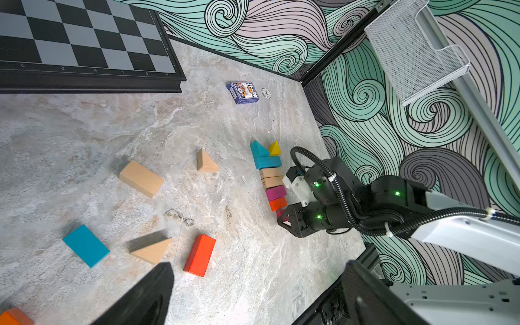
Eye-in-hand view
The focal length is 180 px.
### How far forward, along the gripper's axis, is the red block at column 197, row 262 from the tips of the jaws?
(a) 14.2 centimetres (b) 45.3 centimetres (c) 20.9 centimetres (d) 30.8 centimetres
a

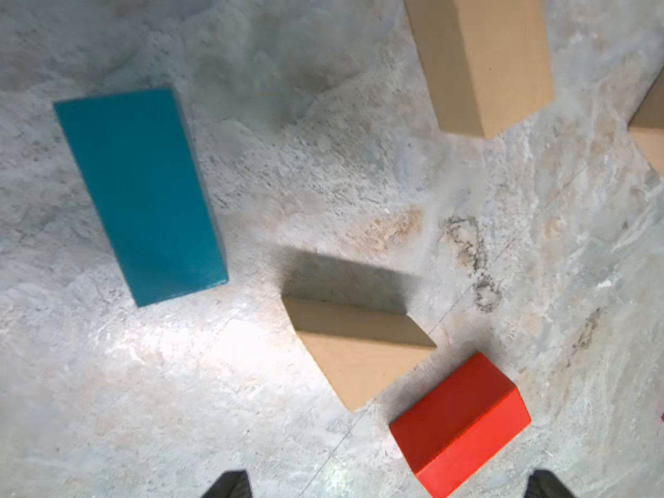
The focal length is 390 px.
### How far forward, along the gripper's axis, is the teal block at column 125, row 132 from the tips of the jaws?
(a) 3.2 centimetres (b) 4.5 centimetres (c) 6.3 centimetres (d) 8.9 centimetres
a

